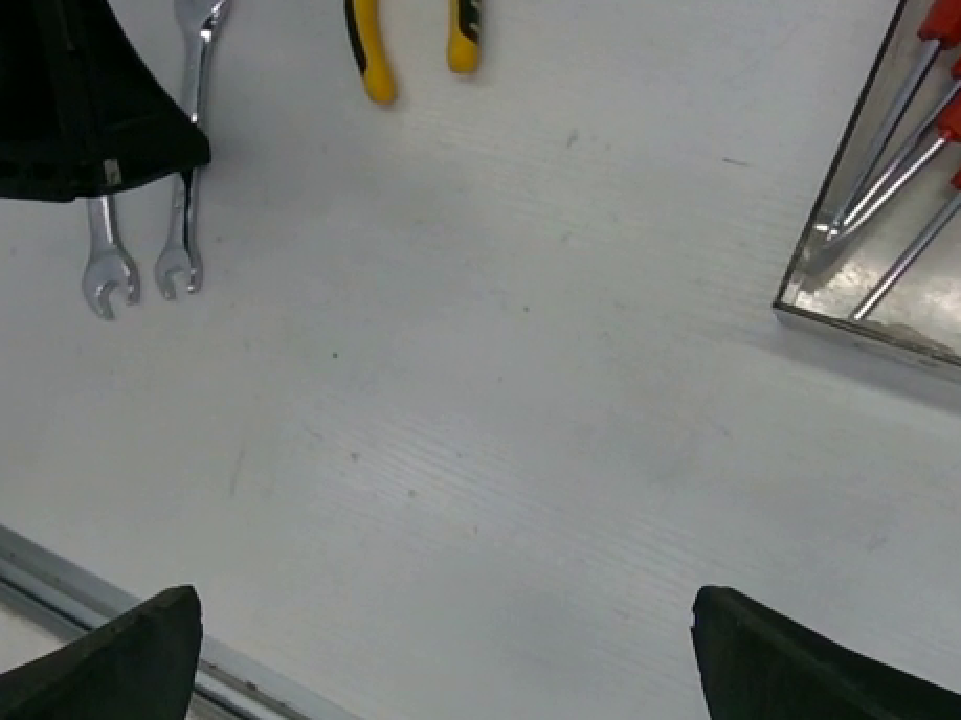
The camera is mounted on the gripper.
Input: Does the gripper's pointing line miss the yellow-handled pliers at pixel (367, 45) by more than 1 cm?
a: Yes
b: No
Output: a
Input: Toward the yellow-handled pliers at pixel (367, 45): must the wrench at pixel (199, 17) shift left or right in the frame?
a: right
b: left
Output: a
